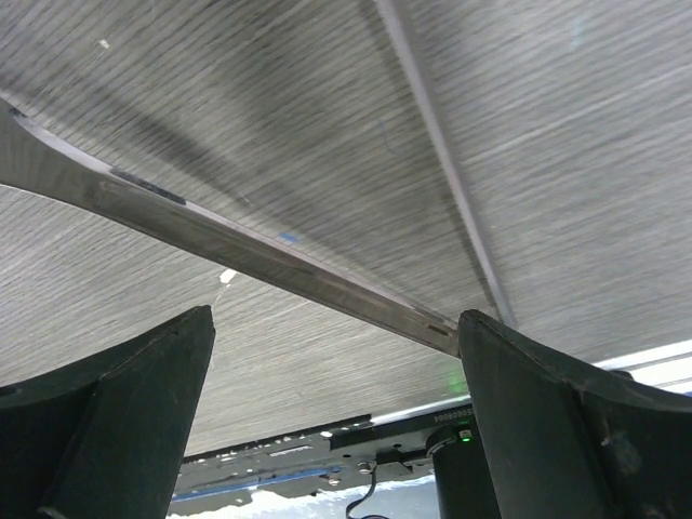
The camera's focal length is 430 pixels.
Is it more than 40 cm from the camera to point (329,329)? (Y/N)
N

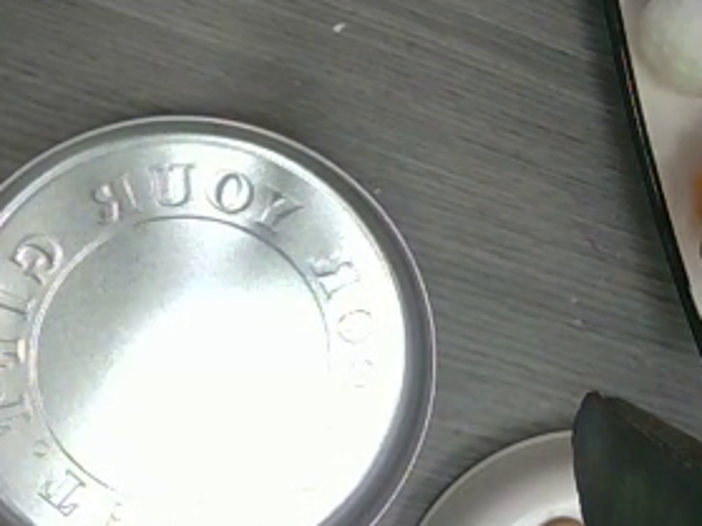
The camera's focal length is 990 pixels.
Is it more than 13 cm from the camera to point (351,429)? (Y/N)
Y

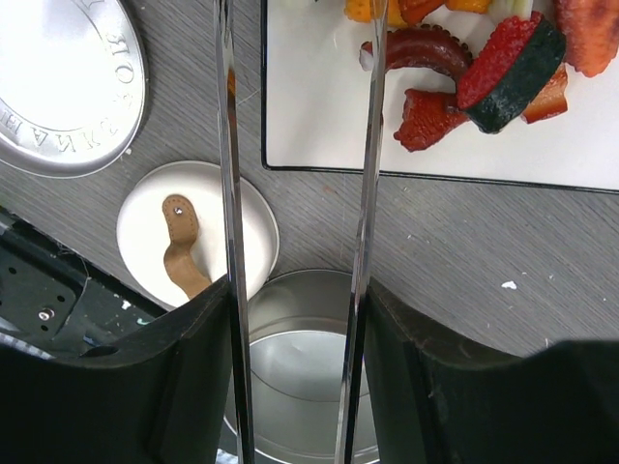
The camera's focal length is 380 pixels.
Is it more than 46 cm from the camera to point (293,84)? (Y/N)
N

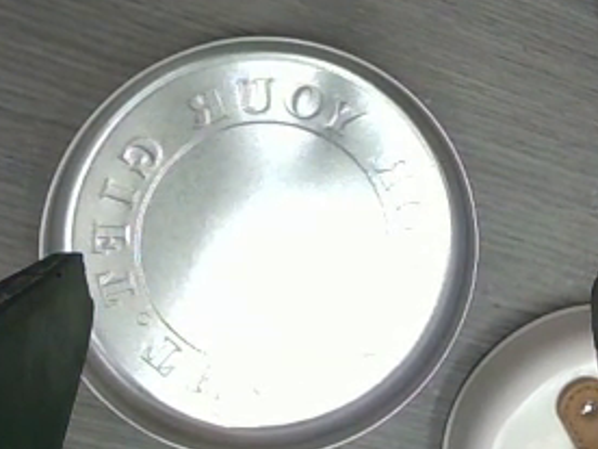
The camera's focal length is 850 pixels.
Is it more than 60 cm from the camera to point (137,196)? (Y/N)
N

